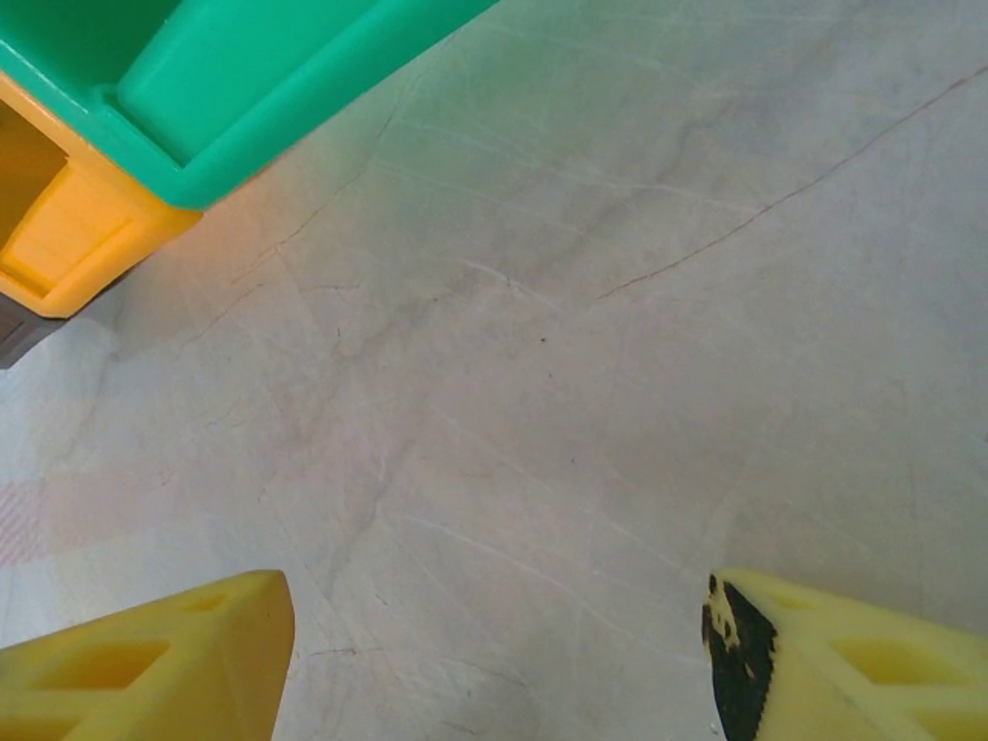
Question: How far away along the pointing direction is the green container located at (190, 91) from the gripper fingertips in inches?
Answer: 2.4 inches

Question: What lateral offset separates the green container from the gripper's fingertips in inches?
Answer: 2.3 inches left

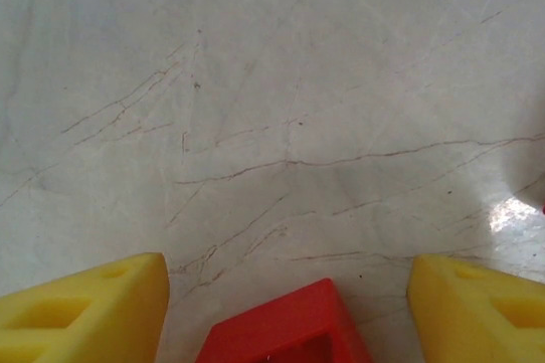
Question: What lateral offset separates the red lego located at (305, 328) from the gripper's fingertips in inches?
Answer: 0.1 inches right

